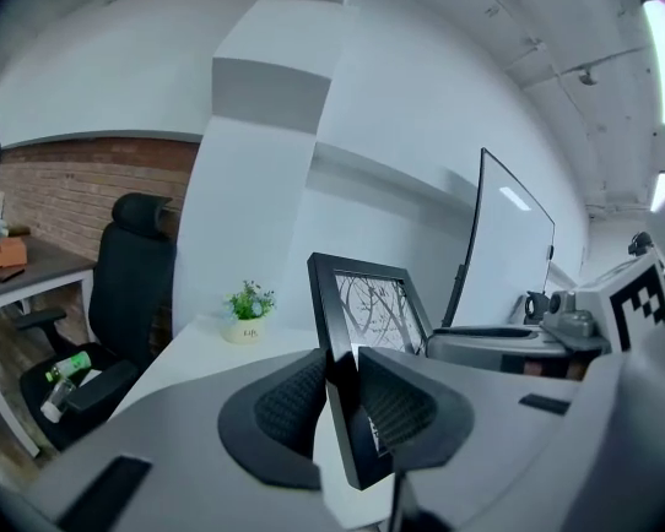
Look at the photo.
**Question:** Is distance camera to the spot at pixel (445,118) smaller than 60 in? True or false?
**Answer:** True

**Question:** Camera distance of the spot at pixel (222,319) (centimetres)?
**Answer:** It's about 60.3 cm away.

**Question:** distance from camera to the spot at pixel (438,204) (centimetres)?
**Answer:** The spot at pixel (438,204) sits about 94.8 cm away.

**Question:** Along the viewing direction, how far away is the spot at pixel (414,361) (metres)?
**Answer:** Maybe 0.084 m.

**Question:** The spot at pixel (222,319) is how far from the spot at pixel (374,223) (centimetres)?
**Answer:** Close to 77.6 cm.

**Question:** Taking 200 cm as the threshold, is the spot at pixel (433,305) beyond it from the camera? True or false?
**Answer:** False

